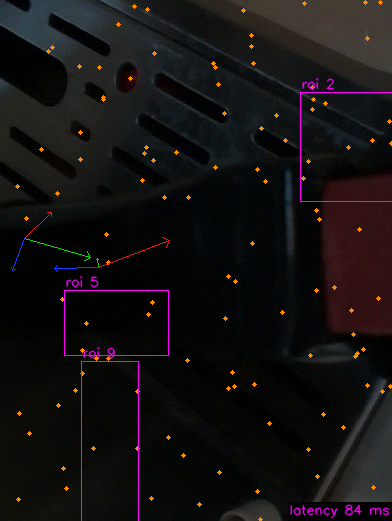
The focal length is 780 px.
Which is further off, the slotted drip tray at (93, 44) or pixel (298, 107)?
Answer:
slotted drip tray at (93, 44)
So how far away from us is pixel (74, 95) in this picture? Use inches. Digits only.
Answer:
12.1
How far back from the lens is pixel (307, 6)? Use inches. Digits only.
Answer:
12.2
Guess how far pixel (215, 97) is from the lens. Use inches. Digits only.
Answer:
10.5
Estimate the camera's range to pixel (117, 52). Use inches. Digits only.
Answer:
11.5
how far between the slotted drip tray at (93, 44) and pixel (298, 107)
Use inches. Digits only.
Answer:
3.8
